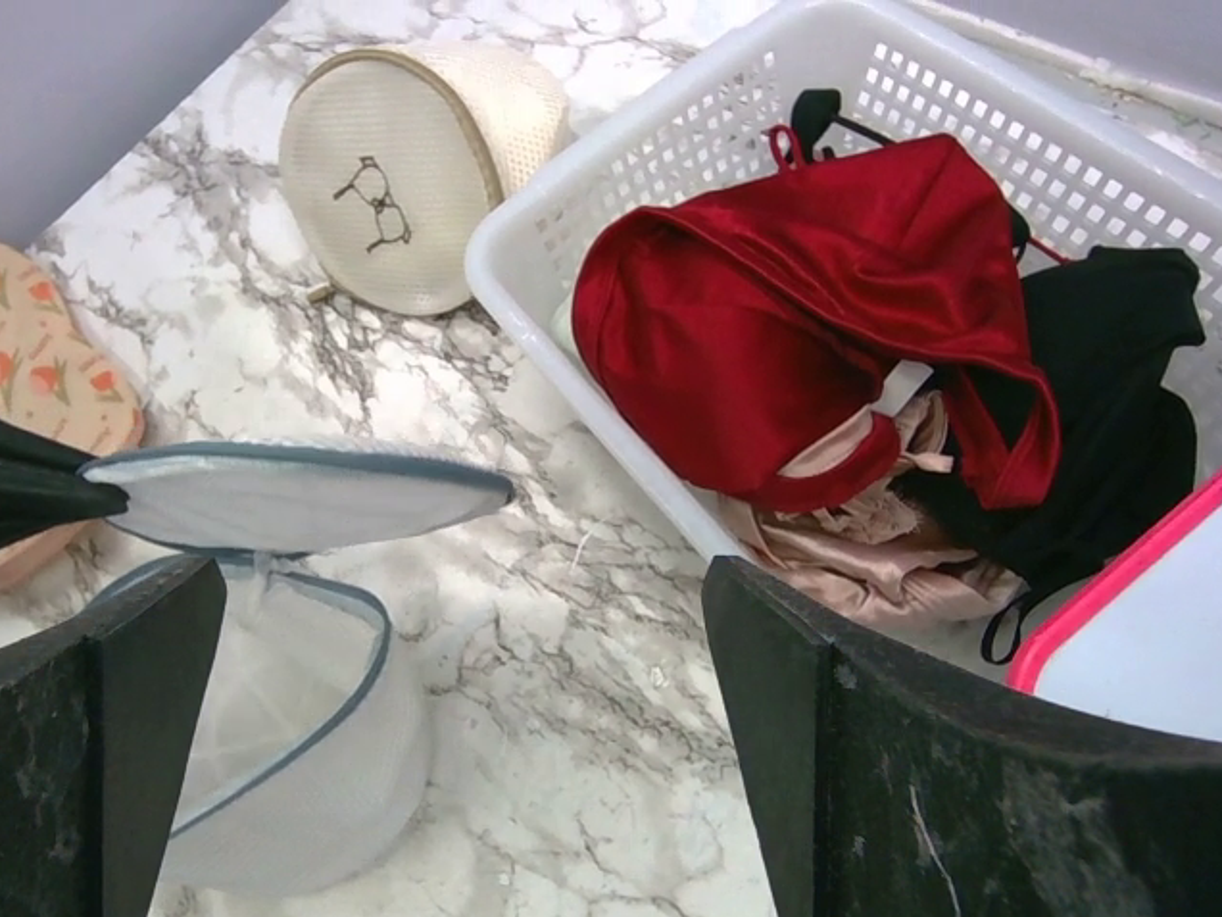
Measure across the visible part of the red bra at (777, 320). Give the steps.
True span ≈ 18.1 cm
Edges: (573, 324), (1022, 316)
Span in the image = sqrt((1022 - 573)^2 + (324 - 316)^2) = 449 px
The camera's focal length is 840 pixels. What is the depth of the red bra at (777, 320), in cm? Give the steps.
Distance from the camera = focal length * true span / span in the image = 840 * 18.1 / 449 = 33.9 cm
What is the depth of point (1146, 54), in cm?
48.7
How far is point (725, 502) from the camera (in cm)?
38.2
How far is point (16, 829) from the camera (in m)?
0.085
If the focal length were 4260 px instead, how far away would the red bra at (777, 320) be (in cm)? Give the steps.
Distance from the camera = focal length * true span / span in the image = 4260 * 18.1 / 449 = 171.7 cm
